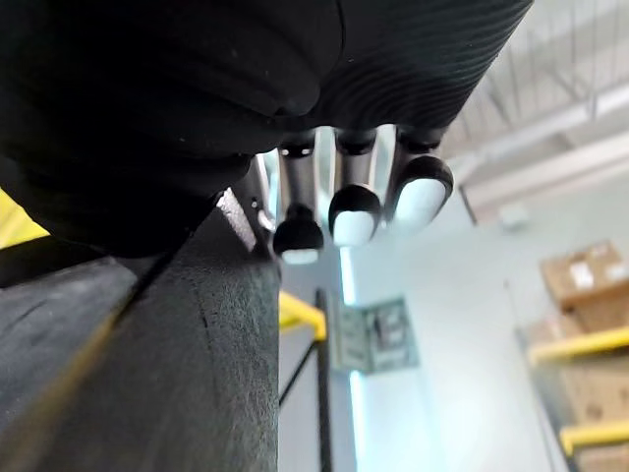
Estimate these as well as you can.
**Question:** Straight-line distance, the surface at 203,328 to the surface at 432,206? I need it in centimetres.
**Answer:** approximately 9.0 centimetres

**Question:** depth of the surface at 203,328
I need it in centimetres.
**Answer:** approximately 6.3 centimetres

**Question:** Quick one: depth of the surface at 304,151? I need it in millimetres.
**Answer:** approximately 106 millimetres

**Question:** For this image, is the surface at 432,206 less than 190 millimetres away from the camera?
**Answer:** yes

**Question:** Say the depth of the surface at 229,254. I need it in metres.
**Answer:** approximately 0.082 metres

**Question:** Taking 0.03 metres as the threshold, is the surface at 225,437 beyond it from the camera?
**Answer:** yes

